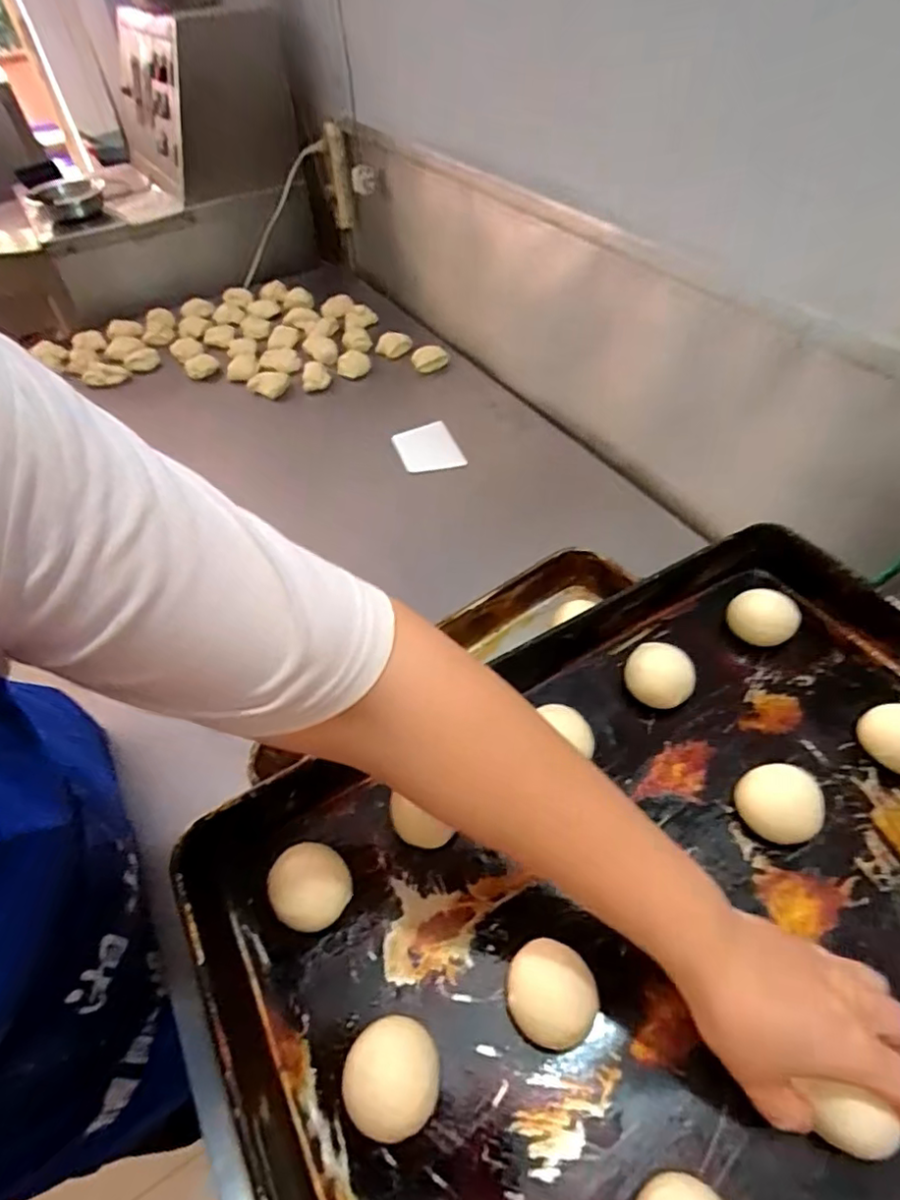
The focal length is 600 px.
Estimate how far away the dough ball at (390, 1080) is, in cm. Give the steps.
Edge pixels: (389, 1015), (389, 1145)
Actual span: about 7.5 cm
Apparent span = 1145 - 1015 = 130 px
Distance from the camera = focal length * actual span / apparent span = 600 * 7.5 / 130 = 34.6 cm
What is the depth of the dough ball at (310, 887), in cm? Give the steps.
Edge pixels: (309, 842), (309, 934)
Actual span: about 6.3 cm
Apparent span = 934 - 842 = 92 px
Distance from the camera = focal length * actual span / apparent span = 600 * 6.3 / 92 = 41.1 cm
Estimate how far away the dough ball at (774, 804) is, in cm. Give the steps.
Edge pixels: (734, 804), (825, 804)
Actual span: about 6.6 cm
Apparent span = 825 - 734 = 91 px
Distance from the camera = focal length * actual span / apparent span = 600 * 6.6 / 91 = 43.5 cm
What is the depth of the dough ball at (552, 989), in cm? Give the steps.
Edge pixels: (551, 939), (551, 1051)
Actual span: about 6.9 cm
Apparent span = 1051 - 939 = 112 px
Distance from the camera = focal length * actual span / apparent span = 600 * 6.9 / 112 = 37.0 cm
